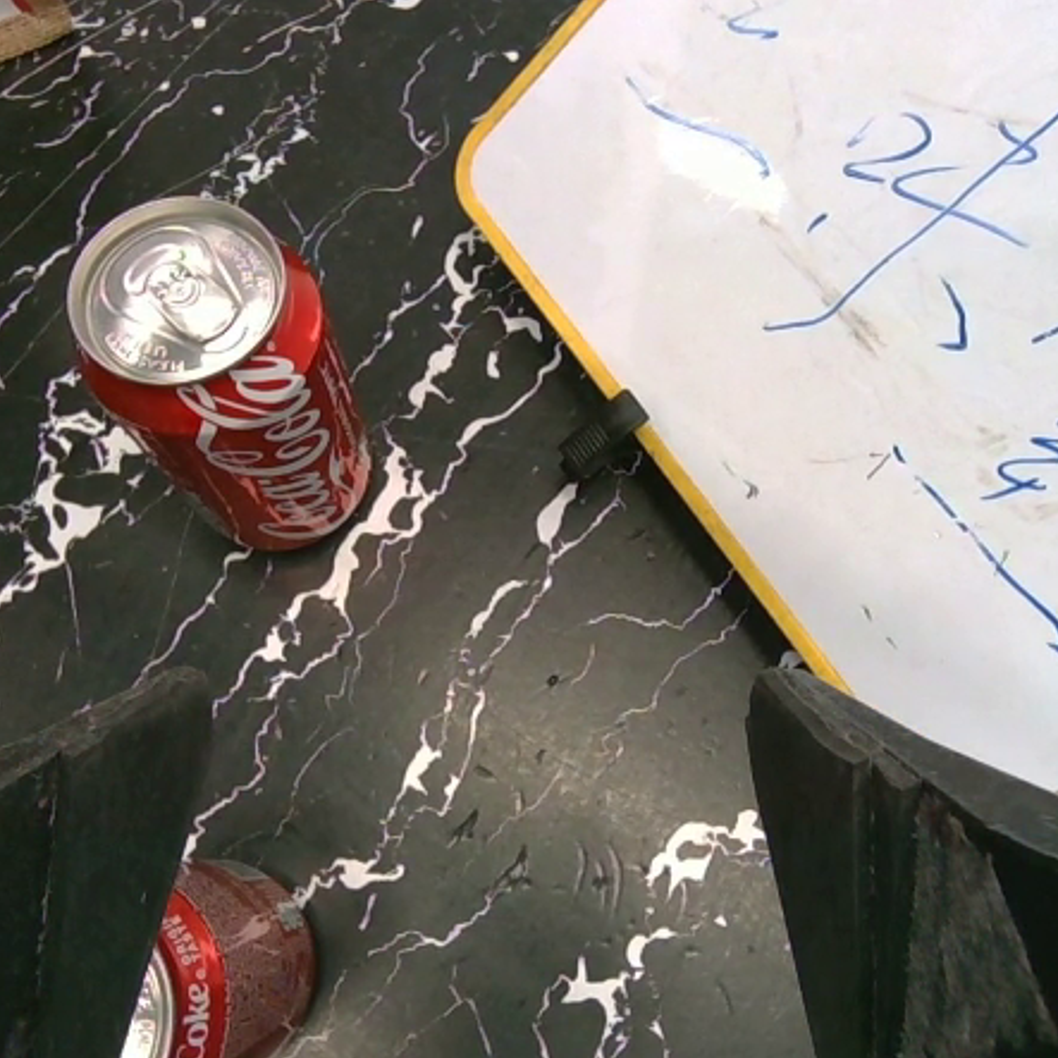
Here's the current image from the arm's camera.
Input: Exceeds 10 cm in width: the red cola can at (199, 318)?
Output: no
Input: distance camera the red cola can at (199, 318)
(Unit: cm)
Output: around 22.9 cm
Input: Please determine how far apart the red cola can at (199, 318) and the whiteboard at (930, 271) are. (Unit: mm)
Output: around 206 mm
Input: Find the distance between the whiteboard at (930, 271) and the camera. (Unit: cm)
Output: around 27.5 cm
